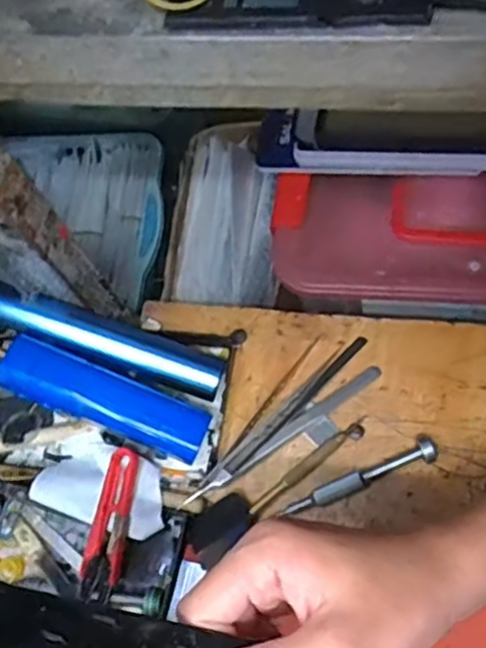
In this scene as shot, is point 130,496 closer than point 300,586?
No

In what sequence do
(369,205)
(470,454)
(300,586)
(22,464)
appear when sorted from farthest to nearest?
(369,205) > (22,464) > (470,454) > (300,586)

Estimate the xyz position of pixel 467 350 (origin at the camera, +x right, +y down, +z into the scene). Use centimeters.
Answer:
(14.8, 1.8, 44.2)

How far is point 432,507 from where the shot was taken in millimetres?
402

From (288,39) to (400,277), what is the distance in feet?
0.834

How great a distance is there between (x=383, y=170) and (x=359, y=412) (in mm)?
204

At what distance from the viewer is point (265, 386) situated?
18.18 inches

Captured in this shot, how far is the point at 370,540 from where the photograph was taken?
27.8 centimetres

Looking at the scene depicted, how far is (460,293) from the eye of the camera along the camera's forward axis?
48.9 centimetres

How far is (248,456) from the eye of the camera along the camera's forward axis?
43.3 cm

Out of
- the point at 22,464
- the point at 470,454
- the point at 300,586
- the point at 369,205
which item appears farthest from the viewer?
the point at 369,205

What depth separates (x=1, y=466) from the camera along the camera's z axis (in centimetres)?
46.2

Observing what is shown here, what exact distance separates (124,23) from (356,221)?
28.3 cm

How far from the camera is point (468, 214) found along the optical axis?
52.2cm

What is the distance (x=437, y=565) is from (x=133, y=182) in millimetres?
504

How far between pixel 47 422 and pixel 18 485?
0.045 m

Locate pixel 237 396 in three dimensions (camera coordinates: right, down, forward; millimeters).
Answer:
(-3, 50, 464)

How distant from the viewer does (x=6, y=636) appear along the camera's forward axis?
0.238m

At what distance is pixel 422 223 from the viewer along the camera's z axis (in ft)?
1.744

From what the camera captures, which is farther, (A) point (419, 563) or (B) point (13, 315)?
(B) point (13, 315)

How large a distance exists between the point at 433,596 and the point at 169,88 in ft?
0.805

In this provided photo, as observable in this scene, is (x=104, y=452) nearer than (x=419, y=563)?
No

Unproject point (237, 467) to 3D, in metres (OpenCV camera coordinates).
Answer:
(-0.003, 0.092, 0.430)
